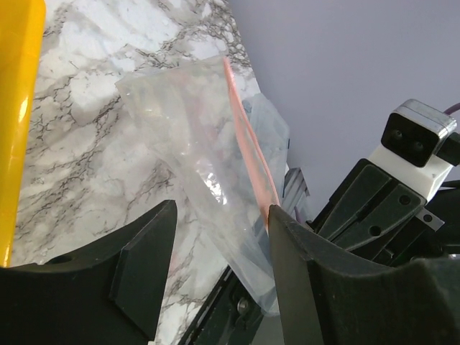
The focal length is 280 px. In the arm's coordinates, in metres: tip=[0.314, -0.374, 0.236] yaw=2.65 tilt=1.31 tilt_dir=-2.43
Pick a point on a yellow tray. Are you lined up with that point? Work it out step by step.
Yellow tray: at (21, 16)
Where the gripper would land if lowered straight down: (50, 228)
Gap right in the picture ≈ -0.068 m
Gap up in the picture ≈ 0.162 m
Picture right, in the arm's axes = (cos(yaw), sin(yaw)) = (cos(2.65), sin(2.65)) = (-0.882, 0.472)
Picture up, in the arm's axes = (-sin(yaw), cos(yaw)) = (-0.472, -0.882)
Move = gap right · picture right + gap up · picture up = -0.068 · (-0.882, 0.472) + 0.162 · (-0.472, -0.882) = (-0.016, -0.175) m
Target = tip + move = (0.314, -0.374) + (-0.016, -0.175) = (0.298, -0.549) m
Length of the move = √((-0.016)² + (-0.175)²) = 0.176 m
Lined up (within 0.02 m)? 0.176 ≥ 0.02, so no
